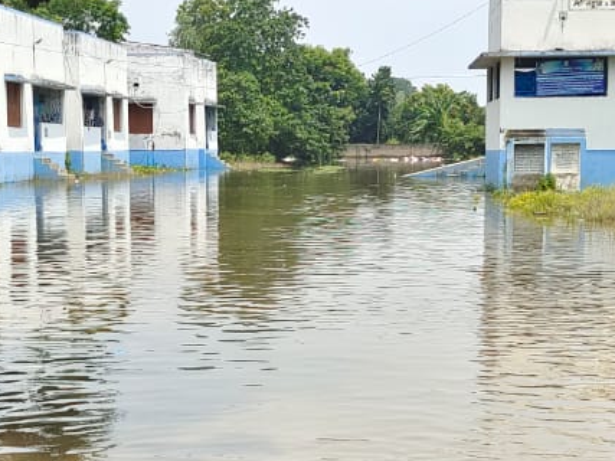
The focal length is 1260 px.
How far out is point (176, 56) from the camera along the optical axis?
206 ft

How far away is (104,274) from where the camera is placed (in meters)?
15.4

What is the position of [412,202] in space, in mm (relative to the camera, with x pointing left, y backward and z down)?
(-2773, -33472, -726)

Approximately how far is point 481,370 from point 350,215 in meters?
19.3

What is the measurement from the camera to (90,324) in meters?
11.2

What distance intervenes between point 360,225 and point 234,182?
1161 inches

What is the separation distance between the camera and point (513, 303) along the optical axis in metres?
12.6

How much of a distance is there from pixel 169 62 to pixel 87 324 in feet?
172

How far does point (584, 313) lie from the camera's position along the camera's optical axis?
465 inches

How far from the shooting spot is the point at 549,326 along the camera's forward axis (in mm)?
11056

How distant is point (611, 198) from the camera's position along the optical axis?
85.8ft

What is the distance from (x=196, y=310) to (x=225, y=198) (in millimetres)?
25606

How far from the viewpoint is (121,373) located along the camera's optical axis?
886cm

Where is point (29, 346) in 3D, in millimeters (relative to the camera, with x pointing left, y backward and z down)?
(2242, -10017, 936)

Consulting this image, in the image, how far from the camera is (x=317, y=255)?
1810 centimetres

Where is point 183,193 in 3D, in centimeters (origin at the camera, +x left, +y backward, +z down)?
(391, -3952, -114)
